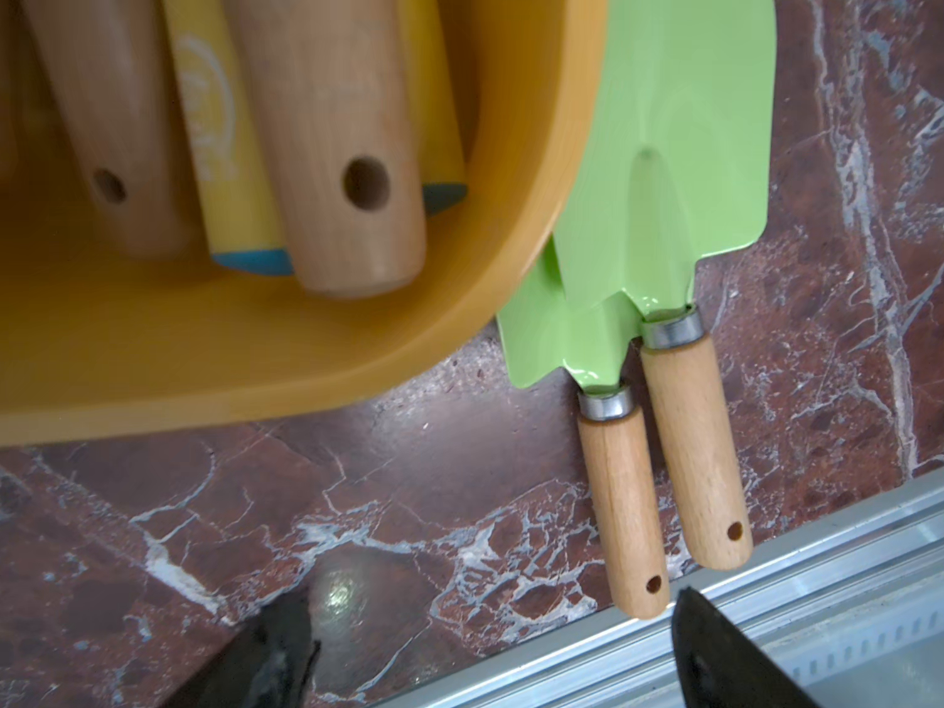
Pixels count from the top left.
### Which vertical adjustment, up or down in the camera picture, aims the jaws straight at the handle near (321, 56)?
up

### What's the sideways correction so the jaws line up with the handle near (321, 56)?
left: 2.2 cm

